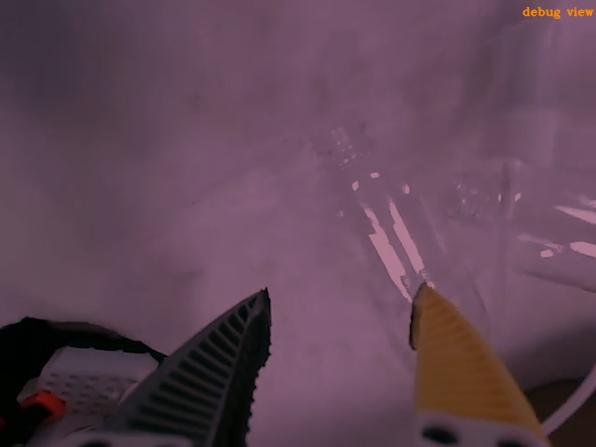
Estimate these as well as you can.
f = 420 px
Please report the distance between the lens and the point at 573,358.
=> 8.8 inches.
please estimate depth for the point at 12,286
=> 8.6 inches.
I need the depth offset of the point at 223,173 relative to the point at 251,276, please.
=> -1.1 inches.
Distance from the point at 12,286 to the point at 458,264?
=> 8.8 inches.
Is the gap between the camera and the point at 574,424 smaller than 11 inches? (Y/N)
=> Y.
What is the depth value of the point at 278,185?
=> 7.2 inches.
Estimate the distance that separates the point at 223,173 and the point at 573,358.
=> 8.1 inches.
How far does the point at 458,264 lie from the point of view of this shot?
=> 7.8 inches.
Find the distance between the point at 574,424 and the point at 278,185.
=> 7.3 inches.
